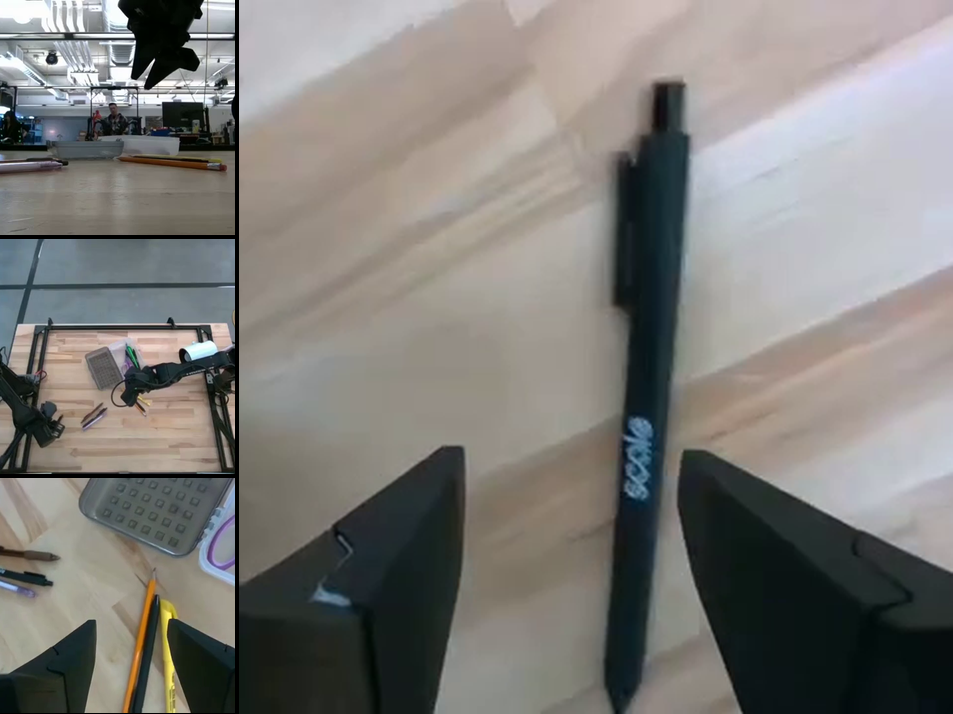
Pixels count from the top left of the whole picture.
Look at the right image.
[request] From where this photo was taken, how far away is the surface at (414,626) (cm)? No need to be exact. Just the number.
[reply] 7
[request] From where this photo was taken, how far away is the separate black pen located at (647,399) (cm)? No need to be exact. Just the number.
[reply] 14
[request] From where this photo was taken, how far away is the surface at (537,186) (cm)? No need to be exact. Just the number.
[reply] 13
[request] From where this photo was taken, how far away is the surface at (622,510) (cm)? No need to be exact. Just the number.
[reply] 15
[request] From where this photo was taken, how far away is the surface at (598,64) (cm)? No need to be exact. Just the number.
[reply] 12
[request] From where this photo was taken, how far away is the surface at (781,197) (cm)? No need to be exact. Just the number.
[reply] 13
